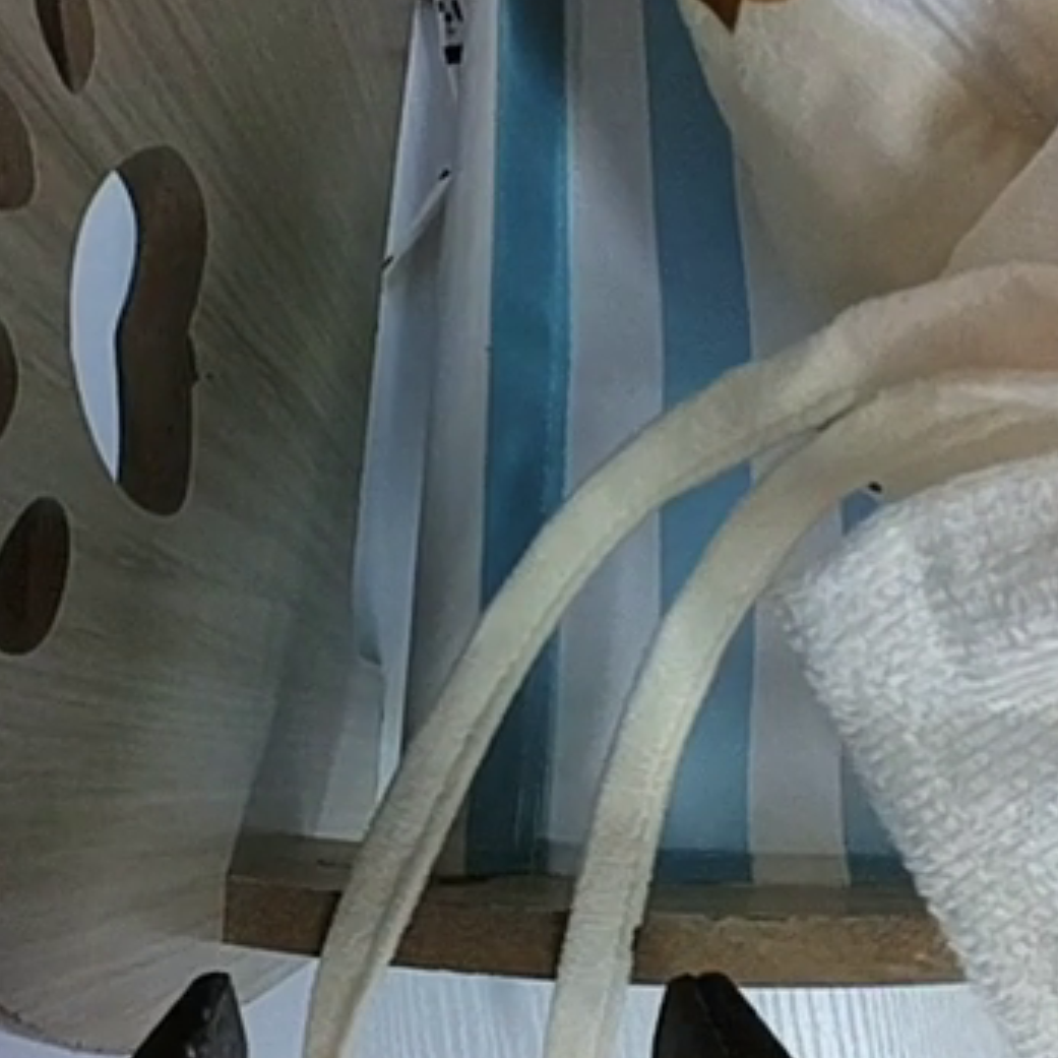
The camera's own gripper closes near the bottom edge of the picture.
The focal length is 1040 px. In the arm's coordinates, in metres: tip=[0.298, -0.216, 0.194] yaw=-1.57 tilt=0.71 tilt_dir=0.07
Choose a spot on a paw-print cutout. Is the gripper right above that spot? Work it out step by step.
Paw-print cutout: at (144, 224)
Going straight down, the gripper lands at: (496, 929)
Error right in the picture ~ -0.051 m
Error up in the picture ~ 0.105 m
Picture right, in the arm's axes = (cos(yaw), sin(yaw)) = (cos(-1.57), sin(-1.57)) = (0.001, -1.000)
Picture up, in the arm's axes = (-sin(yaw), cos(yaw)) = (1.000, 0.001)
Move = error right * picture right + error up * picture up = -0.051 * (0.001, -1.000) + 0.105 * (1.000, 0.001) = (0.105, 0.051) m
New position = tip + move = (0.298, -0.216) + (0.105, 0.051) = (0.403, -0.165) m
Distance to move = sqrt(0.105**2 + 0.051**2) = 0.117 m
Lined up (within 0.02 m)? 0.117 >= 0.02, so no
